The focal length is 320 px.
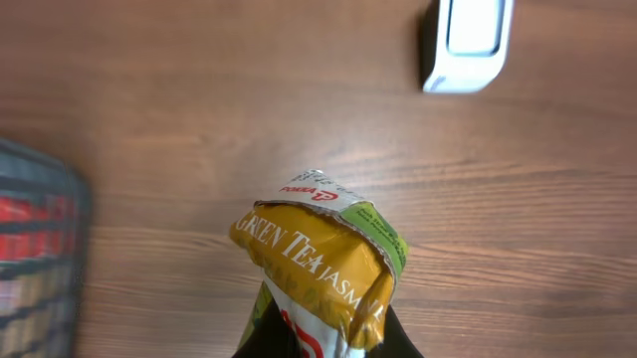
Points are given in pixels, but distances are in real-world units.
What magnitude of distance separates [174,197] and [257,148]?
120mm

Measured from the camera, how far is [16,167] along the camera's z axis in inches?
10.50

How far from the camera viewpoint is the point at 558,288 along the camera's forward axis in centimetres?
44.5

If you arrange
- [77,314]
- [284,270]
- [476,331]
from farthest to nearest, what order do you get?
1. [476,331]
2. [77,314]
3. [284,270]

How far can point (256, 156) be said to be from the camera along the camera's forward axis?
419 millimetres

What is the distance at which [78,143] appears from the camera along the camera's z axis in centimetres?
39.8

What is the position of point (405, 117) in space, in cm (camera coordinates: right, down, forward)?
(11.7, -8.6, 44.5)

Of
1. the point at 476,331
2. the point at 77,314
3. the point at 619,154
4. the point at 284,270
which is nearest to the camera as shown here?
the point at 284,270

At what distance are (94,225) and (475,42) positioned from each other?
1.690ft

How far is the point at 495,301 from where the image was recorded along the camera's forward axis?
0.434m

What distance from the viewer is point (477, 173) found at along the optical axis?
0.448 m

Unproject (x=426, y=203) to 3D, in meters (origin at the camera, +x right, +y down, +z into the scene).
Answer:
(0.143, 0.031, 0.437)

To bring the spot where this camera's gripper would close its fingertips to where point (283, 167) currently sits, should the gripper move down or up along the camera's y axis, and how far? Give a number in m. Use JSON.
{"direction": "up", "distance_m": 0.050}

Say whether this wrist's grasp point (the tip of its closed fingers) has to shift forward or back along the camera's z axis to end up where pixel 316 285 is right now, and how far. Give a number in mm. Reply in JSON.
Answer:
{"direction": "back", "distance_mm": 33}

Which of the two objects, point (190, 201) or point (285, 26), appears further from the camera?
point (285, 26)

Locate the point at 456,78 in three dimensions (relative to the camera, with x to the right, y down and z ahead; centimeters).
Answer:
(17.3, -13.0, 41.0)

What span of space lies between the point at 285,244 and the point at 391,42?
0.448m

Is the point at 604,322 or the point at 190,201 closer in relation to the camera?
the point at 190,201

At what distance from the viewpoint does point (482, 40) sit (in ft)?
1.279

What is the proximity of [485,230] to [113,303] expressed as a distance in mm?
485

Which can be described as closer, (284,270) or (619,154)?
(284,270)

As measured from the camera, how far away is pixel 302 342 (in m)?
0.063

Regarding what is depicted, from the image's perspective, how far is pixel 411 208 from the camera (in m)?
0.434

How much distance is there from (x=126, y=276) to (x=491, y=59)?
520 mm

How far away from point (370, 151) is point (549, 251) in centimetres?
29.0

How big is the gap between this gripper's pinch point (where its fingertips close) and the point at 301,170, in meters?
0.331

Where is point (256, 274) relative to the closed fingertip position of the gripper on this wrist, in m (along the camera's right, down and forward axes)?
(-0.079, 0.085, 0.310)
